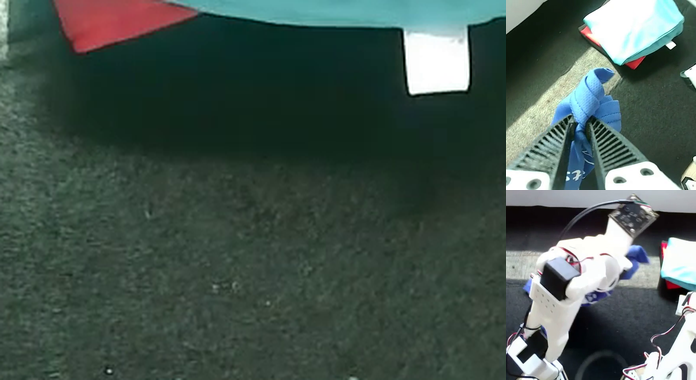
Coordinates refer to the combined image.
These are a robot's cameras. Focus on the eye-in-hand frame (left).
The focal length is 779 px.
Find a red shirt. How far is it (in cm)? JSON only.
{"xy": [106, 9], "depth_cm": 17.8}
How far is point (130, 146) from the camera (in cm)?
22.3
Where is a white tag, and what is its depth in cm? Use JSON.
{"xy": [435, 56], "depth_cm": 18.1}
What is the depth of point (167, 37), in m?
0.223
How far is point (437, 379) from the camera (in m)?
0.232
